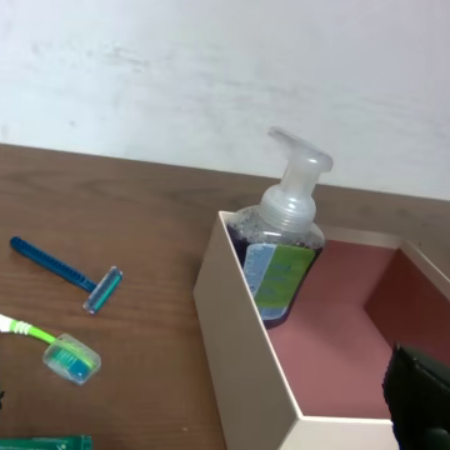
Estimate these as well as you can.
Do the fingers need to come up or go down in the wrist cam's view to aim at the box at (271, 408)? down
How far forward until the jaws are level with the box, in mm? around 81 millimetres
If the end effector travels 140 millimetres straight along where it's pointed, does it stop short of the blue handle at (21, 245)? yes
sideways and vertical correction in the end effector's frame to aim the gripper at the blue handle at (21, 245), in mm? 153 millimetres left; 112 millimetres down
